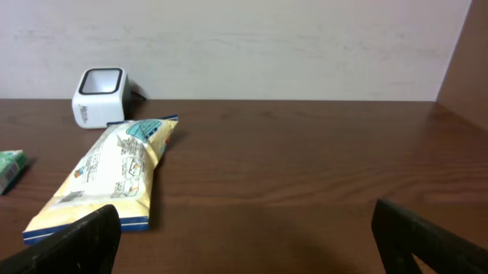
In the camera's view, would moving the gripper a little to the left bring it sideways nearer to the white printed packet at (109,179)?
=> yes
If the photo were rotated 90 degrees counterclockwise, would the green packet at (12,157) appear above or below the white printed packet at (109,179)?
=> below
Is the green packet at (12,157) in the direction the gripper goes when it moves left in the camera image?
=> yes
